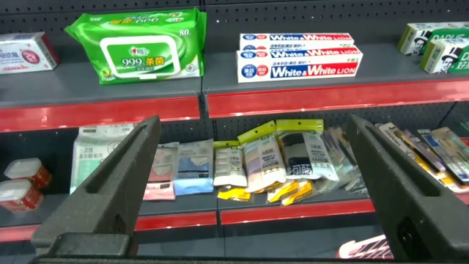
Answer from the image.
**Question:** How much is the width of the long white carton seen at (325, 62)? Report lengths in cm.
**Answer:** 4

